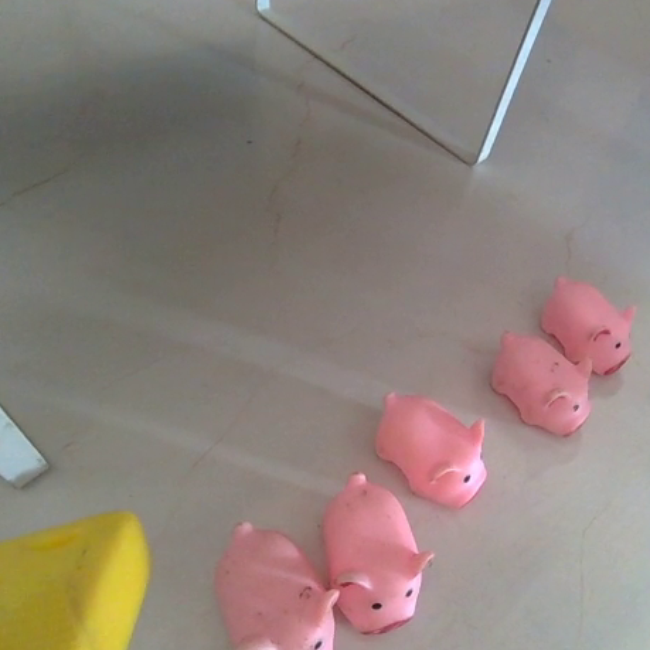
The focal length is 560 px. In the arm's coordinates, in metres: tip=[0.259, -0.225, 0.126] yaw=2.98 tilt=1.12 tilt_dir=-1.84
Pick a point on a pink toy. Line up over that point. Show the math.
Pink toy: at (275, 602)
Where the gripper would land: (337, 636)
Offset right in the image ≈ -0.019 m
Offset up in the image ≈ 0.007 m
Image right, in the arm's axes = (cos(yaw), sin(yaw)) = (cos(2.98), sin(2.98)) = (-0.987, 0.161)
Image up, in the arm's axes = (-sin(yaw), cos(yaw)) = (-0.161, -0.987)
Move = offset right * image right + offset up * image up = -0.019 * (-0.987, 0.161) + 0.007 * (-0.161, -0.987) = (0.018, -0.010) m
New position = tip + move = (0.259, -0.225) + (0.018, -0.010) = (0.277, -0.235) m
Distance to move = sqrt(0.018^2 + (-0.010)^2) = 0.021 m
Lined up before moving (within 0.02 m)? 0.021 >= 0.02, so no
